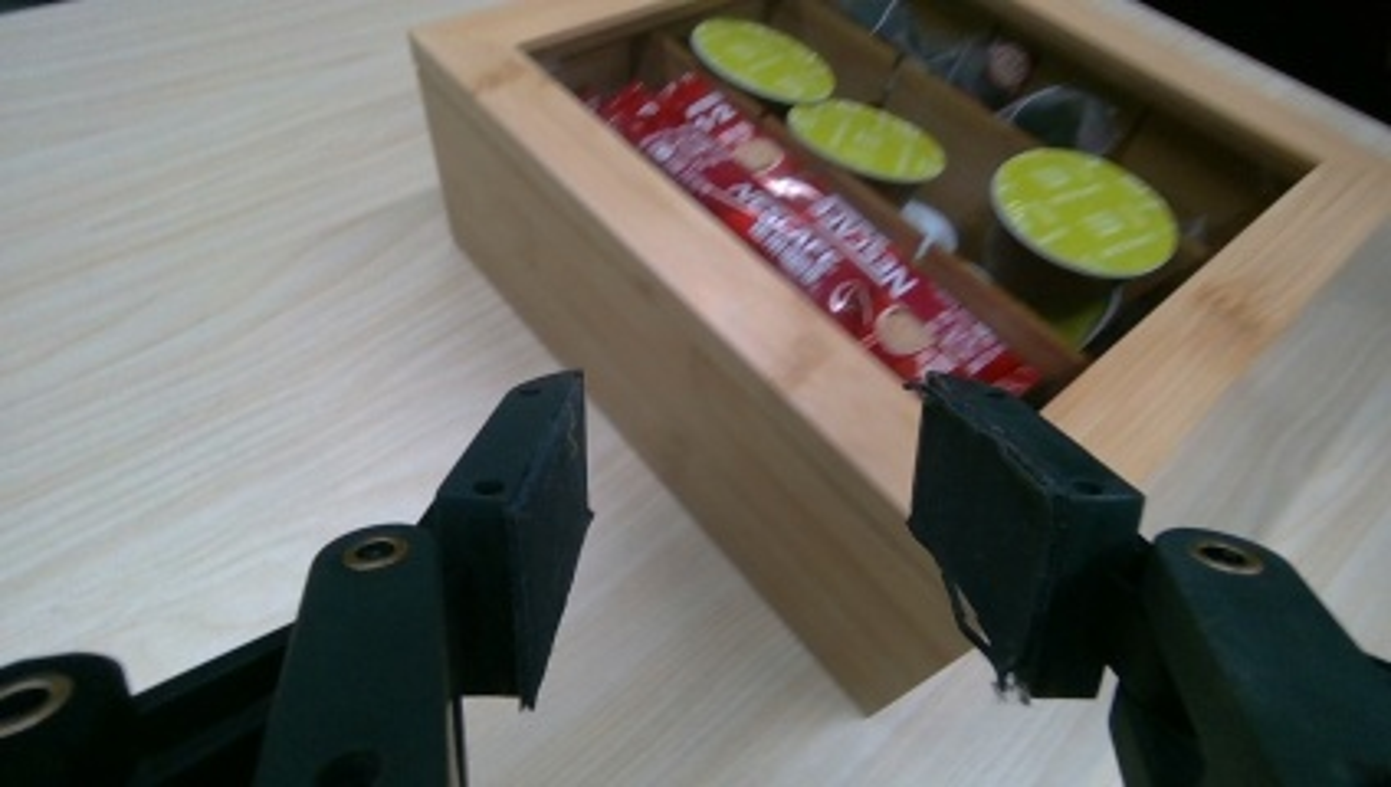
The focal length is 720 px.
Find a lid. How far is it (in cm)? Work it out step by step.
Pixel: (1087, 218)
Edge pixels: (998, 170), (1168, 255)
Apparent size = sqrt((1168 - 998)**2 + (255 - 170)**2) = 190 px
Actual size ~ 5.3 cm
Distance from the camera = focal length * actual size / apparent size = 720 * 5.3 / 190 = 20.1 cm
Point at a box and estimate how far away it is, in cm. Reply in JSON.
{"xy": [766, 418], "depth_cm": 16.2}
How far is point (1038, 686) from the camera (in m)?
0.077
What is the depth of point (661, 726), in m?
0.192
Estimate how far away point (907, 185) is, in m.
0.220
